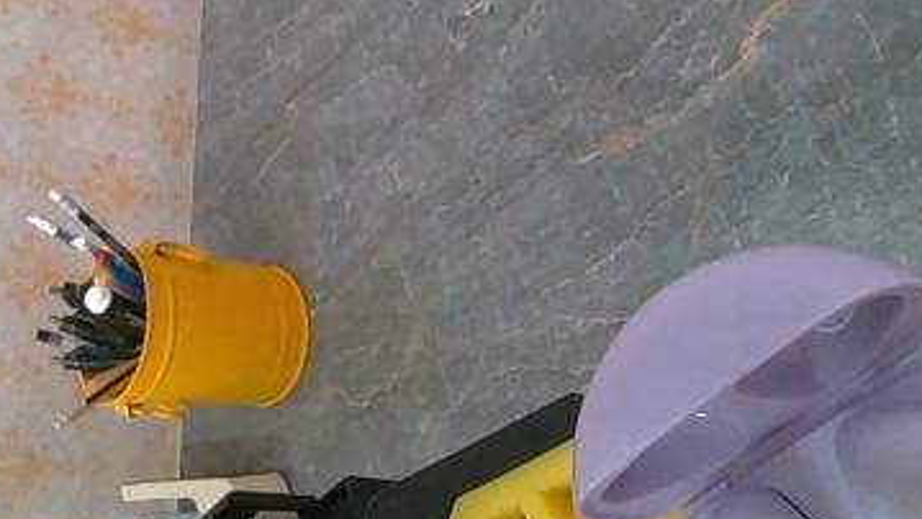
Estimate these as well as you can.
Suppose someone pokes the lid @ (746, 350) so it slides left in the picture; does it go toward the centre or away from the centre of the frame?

toward the centre

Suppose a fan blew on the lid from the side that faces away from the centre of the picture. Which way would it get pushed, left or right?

left

